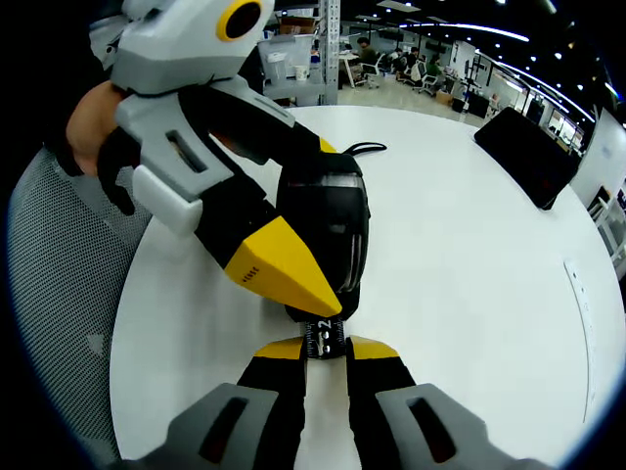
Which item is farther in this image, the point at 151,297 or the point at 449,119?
the point at 449,119

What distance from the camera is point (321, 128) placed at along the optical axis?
0.307m

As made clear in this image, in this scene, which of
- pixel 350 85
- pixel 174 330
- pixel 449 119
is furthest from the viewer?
pixel 350 85

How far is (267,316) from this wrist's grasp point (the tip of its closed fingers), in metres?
0.043

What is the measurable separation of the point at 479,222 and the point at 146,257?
0.365 m

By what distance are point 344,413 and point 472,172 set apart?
0.339 meters

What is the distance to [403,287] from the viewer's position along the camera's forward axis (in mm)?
144

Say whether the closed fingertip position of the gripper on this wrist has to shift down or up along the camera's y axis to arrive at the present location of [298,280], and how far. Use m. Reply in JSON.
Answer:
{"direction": "up", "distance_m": 0.047}

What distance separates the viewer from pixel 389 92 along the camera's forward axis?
316.9cm

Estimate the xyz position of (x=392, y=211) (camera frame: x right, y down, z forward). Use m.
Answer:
(0.069, -0.028, 0.191)

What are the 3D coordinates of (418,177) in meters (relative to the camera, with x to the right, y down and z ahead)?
(0.118, -0.077, 0.225)

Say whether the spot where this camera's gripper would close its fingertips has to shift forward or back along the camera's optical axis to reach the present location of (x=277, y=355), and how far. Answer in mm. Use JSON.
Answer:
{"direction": "back", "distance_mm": 43}

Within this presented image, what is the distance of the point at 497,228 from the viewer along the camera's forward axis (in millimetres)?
179

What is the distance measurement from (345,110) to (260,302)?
15.87 inches

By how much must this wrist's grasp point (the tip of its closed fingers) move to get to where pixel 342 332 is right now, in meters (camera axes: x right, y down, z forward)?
(0.009, -0.006, -0.009)

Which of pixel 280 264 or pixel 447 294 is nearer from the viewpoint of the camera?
pixel 280 264

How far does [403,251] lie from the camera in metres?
0.164

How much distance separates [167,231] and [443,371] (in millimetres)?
281

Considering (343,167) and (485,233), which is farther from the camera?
(485,233)

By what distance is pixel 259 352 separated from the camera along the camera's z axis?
8.3cm

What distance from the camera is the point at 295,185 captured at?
8.8 cm

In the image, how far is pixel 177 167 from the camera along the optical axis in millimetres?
55

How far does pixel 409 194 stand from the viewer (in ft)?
0.676

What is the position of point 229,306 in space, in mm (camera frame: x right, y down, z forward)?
(-67, 48, 136)

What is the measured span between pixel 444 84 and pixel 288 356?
5.222 meters

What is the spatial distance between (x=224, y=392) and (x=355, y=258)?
0.248 feet

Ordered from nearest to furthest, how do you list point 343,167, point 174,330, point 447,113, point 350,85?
point 343,167 → point 174,330 → point 447,113 → point 350,85
